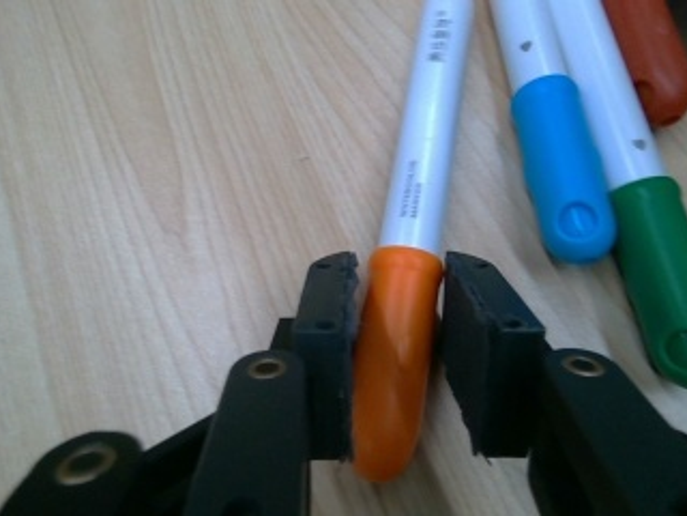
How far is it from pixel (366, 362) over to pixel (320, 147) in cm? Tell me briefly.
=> That's roughly 6.9 cm.
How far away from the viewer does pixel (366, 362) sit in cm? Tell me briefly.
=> 8.2 cm, roughly.
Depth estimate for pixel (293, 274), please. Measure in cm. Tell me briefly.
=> About 11.8 cm from the camera.
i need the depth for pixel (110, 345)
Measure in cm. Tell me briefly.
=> About 11.3 cm from the camera.
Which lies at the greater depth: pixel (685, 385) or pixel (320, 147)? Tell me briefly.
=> Pixel (320, 147) is the more distant one.
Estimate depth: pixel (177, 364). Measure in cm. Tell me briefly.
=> Pixel (177, 364) sits about 11.1 cm away.
